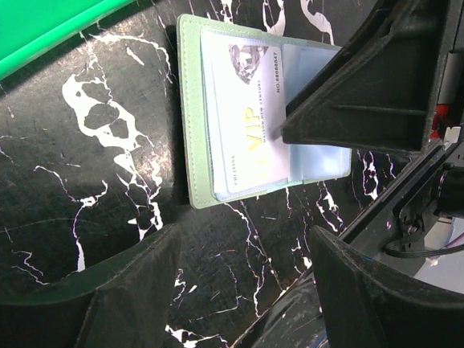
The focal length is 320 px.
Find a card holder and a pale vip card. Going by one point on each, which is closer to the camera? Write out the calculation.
Card holder: pixel (314, 164), depth ≈ 24.1 cm
Pale vip card: pixel (248, 74), depth ≈ 19.2 cm
Compare the depths: 19.2 < 24.1
Answer: pale vip card
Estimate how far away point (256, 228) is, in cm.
22.9
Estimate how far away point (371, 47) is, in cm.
15.0
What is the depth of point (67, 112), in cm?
14.7
